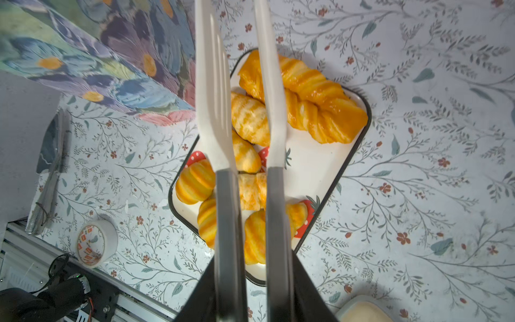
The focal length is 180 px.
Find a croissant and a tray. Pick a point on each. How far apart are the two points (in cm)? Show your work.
Croissant: at (195, 181), depth: about 32.7 cm
Tray: at (313, 167), depth: about 32.4 cm
Gap across the image: about 21.5 cm
Depth gap = 32.7 - 32.4 = 0.3 cm
Straight-line distance = sqrt(gap across the image^2 + depth gap^2) = sqrt(21.5^2 + 0.3^2) = 21.5 cm
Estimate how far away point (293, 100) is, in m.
0.31
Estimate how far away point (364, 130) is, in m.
0.30
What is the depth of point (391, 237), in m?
0.29
